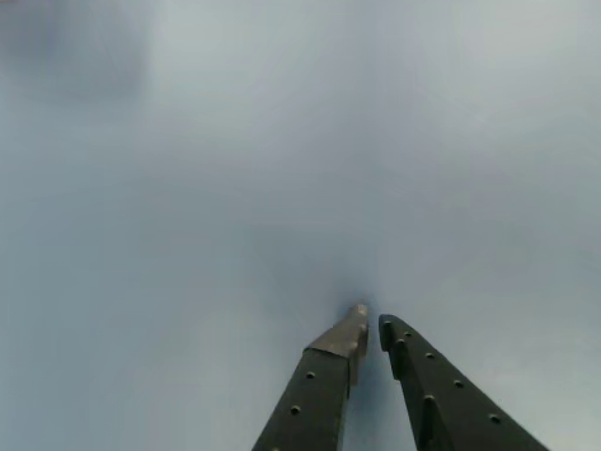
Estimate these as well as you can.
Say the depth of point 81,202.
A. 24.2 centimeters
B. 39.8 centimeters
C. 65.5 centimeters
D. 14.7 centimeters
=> D
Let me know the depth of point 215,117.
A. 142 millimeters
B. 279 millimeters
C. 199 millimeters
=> A
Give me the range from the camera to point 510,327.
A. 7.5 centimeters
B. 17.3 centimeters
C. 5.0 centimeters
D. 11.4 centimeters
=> D
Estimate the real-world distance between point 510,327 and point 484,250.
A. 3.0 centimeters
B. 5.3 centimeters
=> A
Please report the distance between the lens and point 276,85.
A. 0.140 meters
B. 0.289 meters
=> A
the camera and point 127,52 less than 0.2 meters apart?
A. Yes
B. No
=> A
